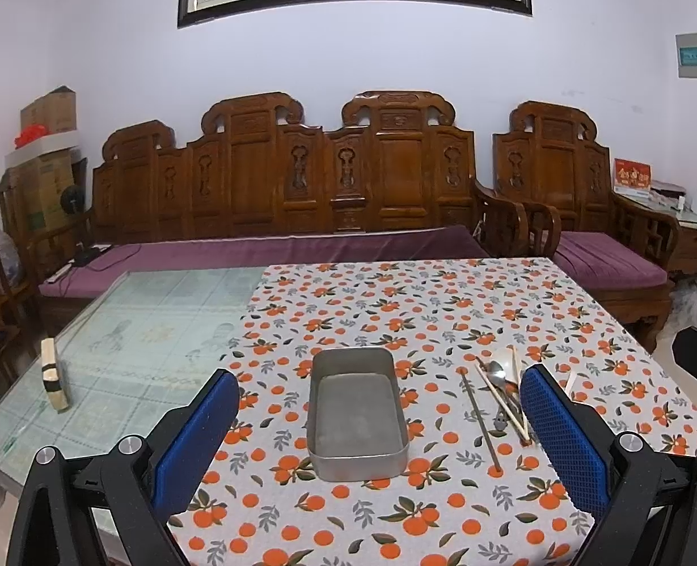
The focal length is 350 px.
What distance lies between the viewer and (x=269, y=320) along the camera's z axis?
2.380 feet

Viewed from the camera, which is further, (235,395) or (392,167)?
(392,167)

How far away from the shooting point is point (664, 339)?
1.197m

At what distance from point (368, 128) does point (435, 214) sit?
19.80 inches

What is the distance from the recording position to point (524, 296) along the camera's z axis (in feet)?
2.473

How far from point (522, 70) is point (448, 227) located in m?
0.906

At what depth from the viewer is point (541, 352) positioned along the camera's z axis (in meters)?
0.567

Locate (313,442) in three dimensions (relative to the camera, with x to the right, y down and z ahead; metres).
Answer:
(-0.048, 0.208, 0.423)

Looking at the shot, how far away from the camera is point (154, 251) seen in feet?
4.923

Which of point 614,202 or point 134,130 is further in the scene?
point 134,130

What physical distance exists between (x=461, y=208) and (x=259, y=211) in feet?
3.103

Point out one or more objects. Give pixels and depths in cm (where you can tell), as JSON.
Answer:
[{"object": "metal tray", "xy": [355, 413], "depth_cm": 48.3}, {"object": "small pale block", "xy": [53, 373]}, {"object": "table", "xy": [165, 340], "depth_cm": 67.6}]

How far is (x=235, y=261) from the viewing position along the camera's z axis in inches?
52.12

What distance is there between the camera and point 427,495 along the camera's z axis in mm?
353

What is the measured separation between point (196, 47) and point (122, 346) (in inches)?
60.43

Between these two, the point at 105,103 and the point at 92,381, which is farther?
the point at 105,103

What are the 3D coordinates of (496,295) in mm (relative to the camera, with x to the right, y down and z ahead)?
(346, 31, 768)

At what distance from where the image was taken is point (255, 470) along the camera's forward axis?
0.397 m
